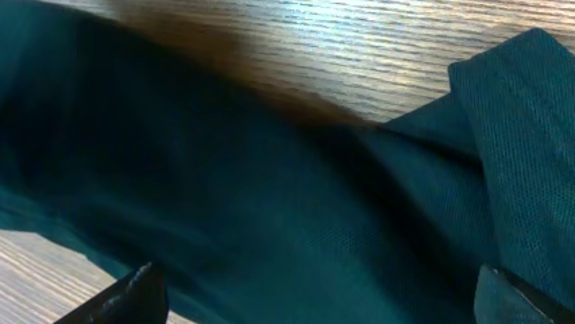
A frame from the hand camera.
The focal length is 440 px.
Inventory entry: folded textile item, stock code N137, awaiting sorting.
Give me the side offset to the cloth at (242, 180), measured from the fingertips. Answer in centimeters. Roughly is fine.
4 centimeters left.
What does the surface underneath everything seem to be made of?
It seems to be made of wood, with a visible streaky grain.
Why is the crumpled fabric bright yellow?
It isn't yellow; it's dark teal.
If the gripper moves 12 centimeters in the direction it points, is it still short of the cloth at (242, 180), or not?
No.
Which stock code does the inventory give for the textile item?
The inventory gives its stock code as N137.
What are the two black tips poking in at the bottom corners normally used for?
Gripping and picking things up
